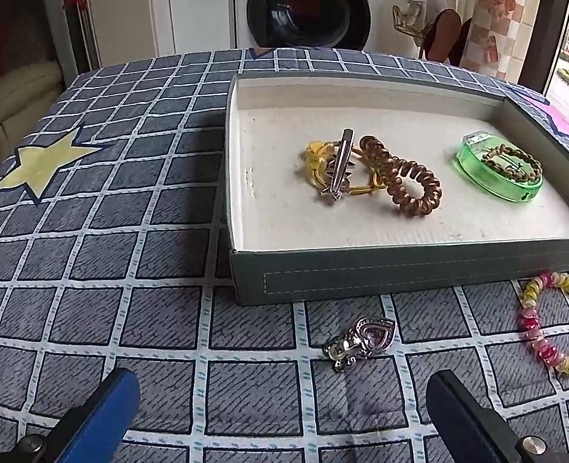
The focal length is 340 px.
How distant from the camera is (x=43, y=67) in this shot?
89.9 cm

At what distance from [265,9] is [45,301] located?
135.4 centimetres

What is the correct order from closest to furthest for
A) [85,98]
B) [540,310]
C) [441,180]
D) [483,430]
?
[483,430]
[540,310]
[441,180]
[85,98]

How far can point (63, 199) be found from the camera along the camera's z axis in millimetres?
214

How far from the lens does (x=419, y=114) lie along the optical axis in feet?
1.00

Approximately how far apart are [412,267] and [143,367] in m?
0.13

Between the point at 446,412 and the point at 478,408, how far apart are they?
0.046 feet

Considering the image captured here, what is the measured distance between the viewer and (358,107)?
11.96 inches

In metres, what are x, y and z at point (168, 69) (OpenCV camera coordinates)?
(-0.152, -0.219, 0.405)

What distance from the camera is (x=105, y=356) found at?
13.2 centimetres

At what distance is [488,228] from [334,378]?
0.14 m

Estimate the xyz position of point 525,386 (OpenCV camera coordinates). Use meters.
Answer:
(0.117, 0.070, 0.123)

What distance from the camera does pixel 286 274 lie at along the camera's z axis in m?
0.14

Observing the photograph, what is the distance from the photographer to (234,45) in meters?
1.31

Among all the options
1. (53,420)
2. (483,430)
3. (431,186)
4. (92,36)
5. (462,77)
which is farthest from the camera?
(92,36)

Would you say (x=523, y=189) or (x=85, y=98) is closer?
(x=523, y=189)

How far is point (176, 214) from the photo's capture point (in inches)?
7.85

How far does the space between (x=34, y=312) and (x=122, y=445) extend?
93mm

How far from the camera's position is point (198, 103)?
31.6 centimetres

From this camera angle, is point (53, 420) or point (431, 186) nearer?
point (53, 420)

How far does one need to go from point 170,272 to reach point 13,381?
10.4 cm

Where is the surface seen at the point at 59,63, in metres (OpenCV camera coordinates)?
(-0.824, -0.658, 0.970)

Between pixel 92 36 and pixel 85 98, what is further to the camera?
pixel 92 36
